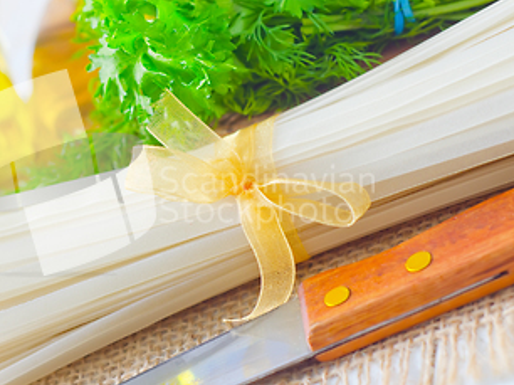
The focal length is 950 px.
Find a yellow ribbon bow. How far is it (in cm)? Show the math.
Location: (242, 180)
Opposite edges: (148, 126), (348, 226)
Apparent size = √((348 - 148)² + (226 - 126)²) = 224 px
Real size ≈ 6.6 cm
Distance from the camera = focal length × real size / apparent size = 950 × 6.6 / 224 = 28.0 cm
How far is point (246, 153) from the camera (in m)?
0.28
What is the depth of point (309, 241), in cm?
28.5
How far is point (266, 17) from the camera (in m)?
0.31
